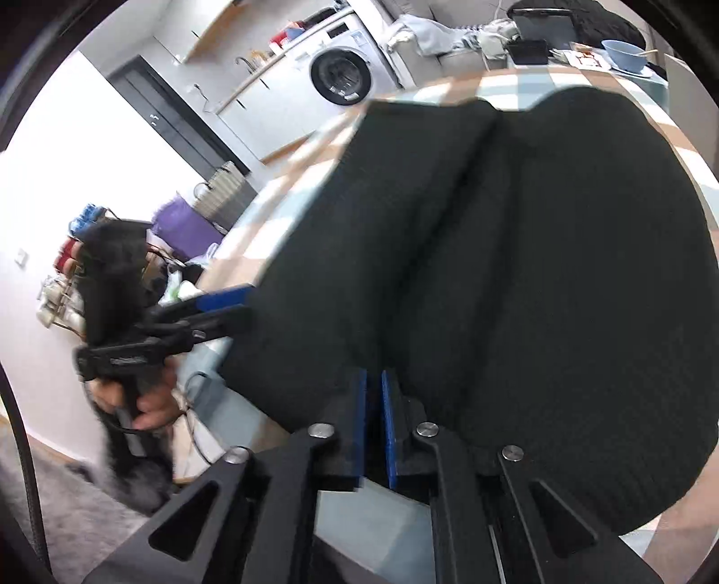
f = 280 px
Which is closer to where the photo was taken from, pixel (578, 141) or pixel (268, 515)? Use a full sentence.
Looking at pixel (578, 141) and pixel (268, 515), what sits nearer the lens is pixel (268, 515).
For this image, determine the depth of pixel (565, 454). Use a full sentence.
The camera is separated from pixel (565, 454) by 3 inches.
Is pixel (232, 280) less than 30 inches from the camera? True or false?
True.
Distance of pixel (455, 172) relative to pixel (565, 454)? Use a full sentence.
The distance of pixel (565, 454) from pixel (455, 172) is about 7 inches.
